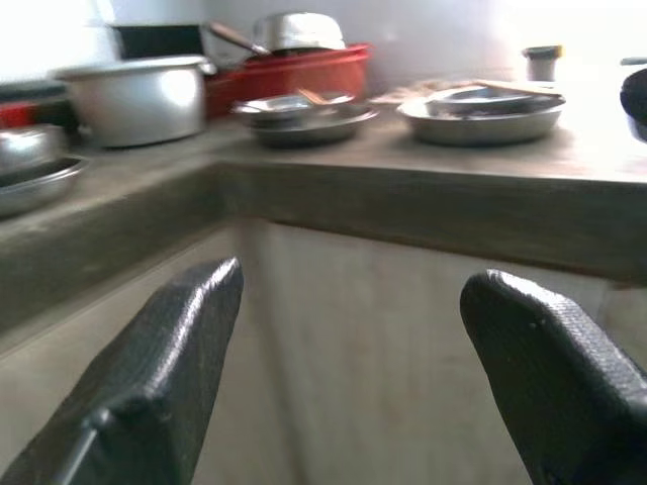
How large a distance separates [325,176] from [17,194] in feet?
0.952

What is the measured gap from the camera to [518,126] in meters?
0.416

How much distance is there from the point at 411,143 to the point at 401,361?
0.927 feet

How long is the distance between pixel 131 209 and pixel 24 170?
0.096 meters

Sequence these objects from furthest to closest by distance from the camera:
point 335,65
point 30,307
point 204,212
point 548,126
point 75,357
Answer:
point 335,65 > point 204,212 > point 548,126 > point 75,357 > point 30,307

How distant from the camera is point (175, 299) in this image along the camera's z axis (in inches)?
2.89

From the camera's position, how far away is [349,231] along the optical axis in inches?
18.82

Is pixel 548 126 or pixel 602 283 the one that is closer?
pixel 602 283

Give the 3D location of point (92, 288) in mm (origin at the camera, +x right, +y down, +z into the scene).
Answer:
(-228, 46, 399)

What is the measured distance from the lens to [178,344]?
0.064m

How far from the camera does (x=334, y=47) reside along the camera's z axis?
2.650 ft

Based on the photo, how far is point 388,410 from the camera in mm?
606

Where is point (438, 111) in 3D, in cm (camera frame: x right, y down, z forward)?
(13.7, -15.9, 50.0)

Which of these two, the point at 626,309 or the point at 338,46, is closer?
the point at 626,309

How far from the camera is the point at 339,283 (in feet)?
1.756

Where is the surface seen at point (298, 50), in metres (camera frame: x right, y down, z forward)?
(-0.053, -0.368, 0.787)

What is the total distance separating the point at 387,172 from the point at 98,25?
857mm

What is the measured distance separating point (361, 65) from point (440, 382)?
614 mm

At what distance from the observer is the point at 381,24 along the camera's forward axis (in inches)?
35.32

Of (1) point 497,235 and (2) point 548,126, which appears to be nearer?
(1) point 497,235

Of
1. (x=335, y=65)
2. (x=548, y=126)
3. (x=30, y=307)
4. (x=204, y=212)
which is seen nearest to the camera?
(x=30, y=307)

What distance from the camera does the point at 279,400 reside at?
0.719m

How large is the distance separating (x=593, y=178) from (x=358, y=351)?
1.199 feet
